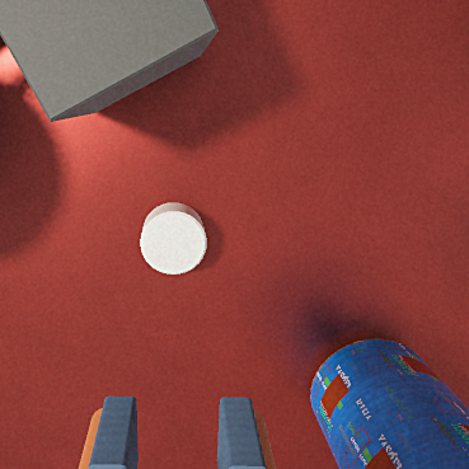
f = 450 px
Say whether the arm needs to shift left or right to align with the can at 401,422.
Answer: My answer: right.
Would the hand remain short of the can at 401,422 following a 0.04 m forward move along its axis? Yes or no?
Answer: Yes
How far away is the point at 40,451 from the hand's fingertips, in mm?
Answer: About 213 mm.
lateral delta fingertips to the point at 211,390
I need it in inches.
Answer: Looks like 0.7 in right.
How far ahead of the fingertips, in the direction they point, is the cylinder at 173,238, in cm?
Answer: About 12.2 cm along the axis.
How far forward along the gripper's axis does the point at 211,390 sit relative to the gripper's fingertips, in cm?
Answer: Something like 13.9 cm.
